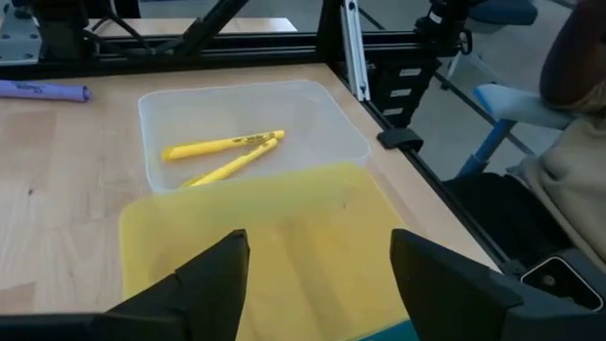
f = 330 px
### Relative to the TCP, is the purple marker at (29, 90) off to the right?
no

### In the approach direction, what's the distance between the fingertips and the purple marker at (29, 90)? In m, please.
0.279 m

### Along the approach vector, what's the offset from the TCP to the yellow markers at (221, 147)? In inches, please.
9.7 in

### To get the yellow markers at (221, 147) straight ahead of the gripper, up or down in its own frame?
down

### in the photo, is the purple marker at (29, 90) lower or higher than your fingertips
higher

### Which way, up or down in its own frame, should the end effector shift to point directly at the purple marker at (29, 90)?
up

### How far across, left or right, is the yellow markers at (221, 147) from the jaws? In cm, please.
left by 8.0 cm

